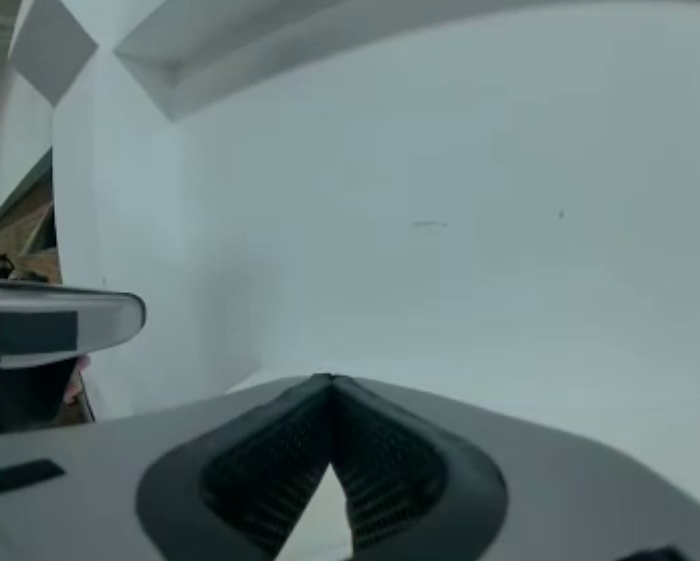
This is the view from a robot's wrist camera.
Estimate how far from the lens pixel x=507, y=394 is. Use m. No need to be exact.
0.42
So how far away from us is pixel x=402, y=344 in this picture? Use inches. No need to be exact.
19
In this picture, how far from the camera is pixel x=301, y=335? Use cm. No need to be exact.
55
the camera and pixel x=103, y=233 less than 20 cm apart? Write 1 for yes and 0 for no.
0
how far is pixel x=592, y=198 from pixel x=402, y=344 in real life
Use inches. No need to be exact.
13
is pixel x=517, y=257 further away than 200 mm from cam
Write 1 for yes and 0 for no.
1
